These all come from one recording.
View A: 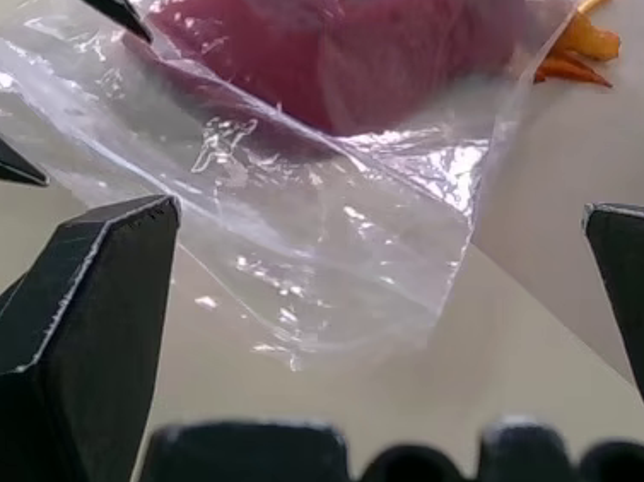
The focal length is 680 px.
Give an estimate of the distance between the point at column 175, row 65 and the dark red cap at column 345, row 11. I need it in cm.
About 8.3 centimetres
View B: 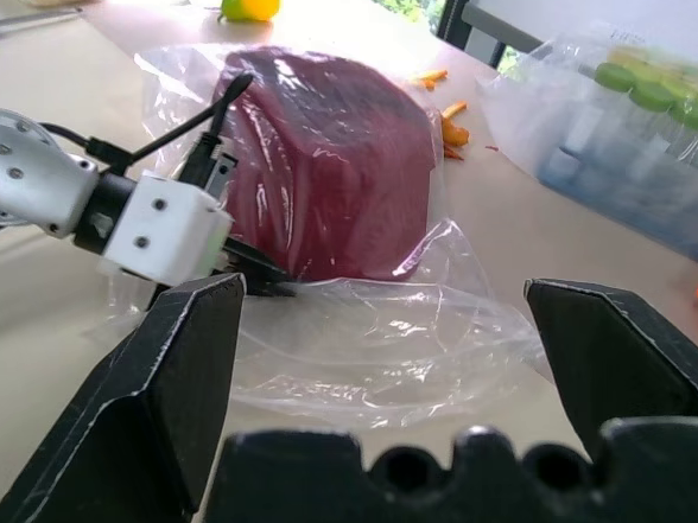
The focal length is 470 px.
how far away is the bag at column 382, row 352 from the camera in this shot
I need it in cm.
About 27.5 centimetres
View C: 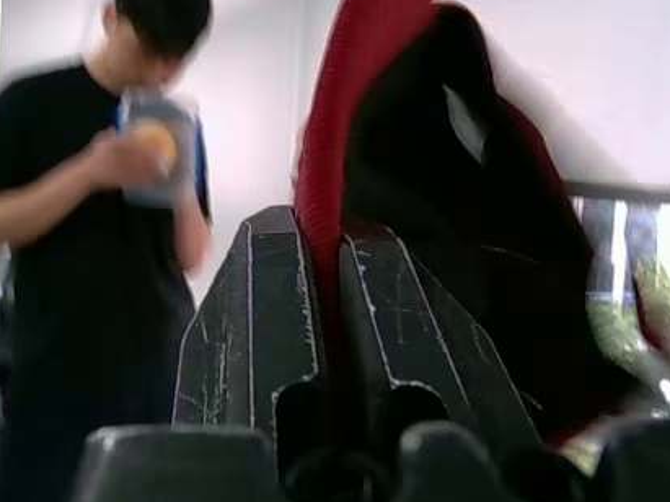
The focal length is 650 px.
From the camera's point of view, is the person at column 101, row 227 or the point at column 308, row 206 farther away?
The person at column 101, row 227
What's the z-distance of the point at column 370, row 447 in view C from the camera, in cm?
About 6.8 centimetres
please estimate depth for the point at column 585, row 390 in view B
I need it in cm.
About 7.9 centimetres
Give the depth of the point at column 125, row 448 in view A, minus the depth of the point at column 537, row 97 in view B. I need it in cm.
-36.7 centimetres
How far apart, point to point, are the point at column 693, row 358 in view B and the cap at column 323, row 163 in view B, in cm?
About 24.7 centimetres
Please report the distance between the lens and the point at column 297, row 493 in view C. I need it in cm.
About 6.3 centimetres
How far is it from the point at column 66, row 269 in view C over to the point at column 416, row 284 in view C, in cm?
About 101.6 centimetres
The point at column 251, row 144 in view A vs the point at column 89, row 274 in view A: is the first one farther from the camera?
Yes
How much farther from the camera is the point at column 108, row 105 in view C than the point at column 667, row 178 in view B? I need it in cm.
66.2 centimetres
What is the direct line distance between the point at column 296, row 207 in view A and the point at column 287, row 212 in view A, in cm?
About 0.5 centimetres
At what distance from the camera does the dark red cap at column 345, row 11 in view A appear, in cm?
About 30.2 centimetres
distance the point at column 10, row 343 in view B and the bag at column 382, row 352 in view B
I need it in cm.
About 20.2 centimetres
